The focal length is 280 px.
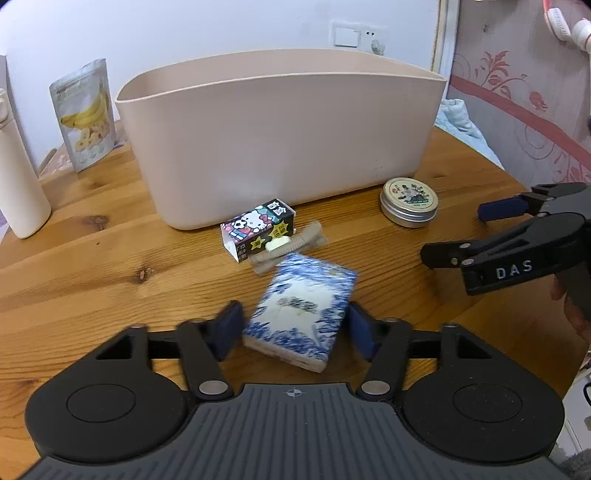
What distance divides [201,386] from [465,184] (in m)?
0.343

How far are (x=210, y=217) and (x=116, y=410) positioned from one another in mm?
173

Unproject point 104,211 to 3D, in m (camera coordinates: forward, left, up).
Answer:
(0.243, 0.204, 0.032)

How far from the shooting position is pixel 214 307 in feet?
0.557

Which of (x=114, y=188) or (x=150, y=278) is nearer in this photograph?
(x=150, y=278)

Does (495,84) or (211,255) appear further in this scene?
(495,84)

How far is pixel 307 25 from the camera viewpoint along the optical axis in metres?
0.507

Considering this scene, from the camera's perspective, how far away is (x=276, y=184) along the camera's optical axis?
205 mm

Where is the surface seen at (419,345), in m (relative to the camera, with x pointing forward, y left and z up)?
(0.085, -0.044, -0.037)

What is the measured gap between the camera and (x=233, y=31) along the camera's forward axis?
0.462 metres

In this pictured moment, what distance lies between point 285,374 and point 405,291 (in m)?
0.099

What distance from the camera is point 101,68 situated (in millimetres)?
285

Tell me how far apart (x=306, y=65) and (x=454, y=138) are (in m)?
0.283

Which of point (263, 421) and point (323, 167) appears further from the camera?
point (323, 167)

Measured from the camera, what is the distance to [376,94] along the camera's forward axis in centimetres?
17.5

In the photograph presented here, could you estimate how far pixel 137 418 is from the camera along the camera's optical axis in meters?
0.044

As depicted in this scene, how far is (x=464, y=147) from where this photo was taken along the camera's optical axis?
0.377m

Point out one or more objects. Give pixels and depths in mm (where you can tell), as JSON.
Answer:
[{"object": "small cartoon-printed box", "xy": [259, 229], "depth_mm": 188}, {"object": "tabletop", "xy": [92, 266], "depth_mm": 189}, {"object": "large beige bin", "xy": [281, 148], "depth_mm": 182}, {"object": "beige hair clip", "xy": [292, 246], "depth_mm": 196}, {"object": "blue-and-white tissue pack", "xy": [301, 316], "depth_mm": 136}, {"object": "white bottle", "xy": [19, 185]}]
